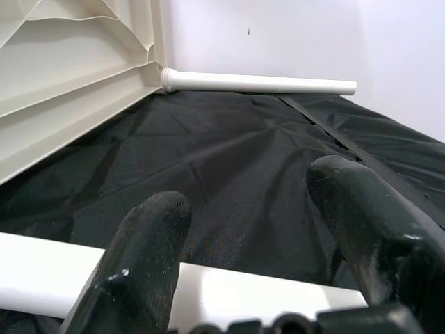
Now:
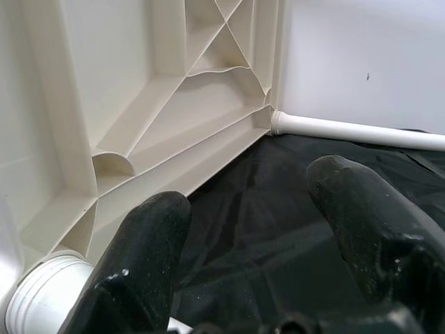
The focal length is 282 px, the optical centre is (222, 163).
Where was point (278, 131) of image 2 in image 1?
[170, 88]
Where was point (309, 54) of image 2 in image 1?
[191, 10]
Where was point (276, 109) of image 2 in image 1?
[165, 67]
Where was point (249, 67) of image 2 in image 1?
[118, 18]
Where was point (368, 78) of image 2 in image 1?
[248, 33]
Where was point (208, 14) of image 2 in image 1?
out of view
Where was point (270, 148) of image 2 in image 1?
[161, 104]
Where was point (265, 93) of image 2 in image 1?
[147, 49]
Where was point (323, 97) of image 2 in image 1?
[209, 52]
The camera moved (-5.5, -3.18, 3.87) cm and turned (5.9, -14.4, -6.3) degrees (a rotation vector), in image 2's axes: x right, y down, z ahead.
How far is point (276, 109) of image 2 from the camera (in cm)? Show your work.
Same point in image 1: (165, 67)
Lens distortion: small
With the camera's turn undone = (165, 67) rotated by (-5.9, 14.4, 6.3) degrees = (246, 98)
Disparity in x = 246 - 276 = -30 px
Pixels from centre = 246 - 222 = 24 px
Depth = (focal length * move right - pixels from centre * move ahead) / disparity = (282 * (-5.5) - 24 * 3.87) / (-30) = (-1551 - 92.88) / (-30) = -1643.88 / (-30) = 54.8 cm
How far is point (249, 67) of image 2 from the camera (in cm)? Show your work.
Same point in image 1: (118, 18)
Lens distortion: small
With the camera's turn undone = (118, 18) rotated by (-5.9, 14.4, 6.3) degrees = (209, 53)
Disparity in x = 209 - 249 = -40 px
Pixels from centre = 209 - 222 = -13 px
Depth = (focal length * move right - pixels from centre * move ahead) / disparity = (282 * (-5.5) - (-13) * 3.87) / (-40) = (-1551 - (-50.31)) / (-40) = -1500.69 / (-40) = 37.5 cm
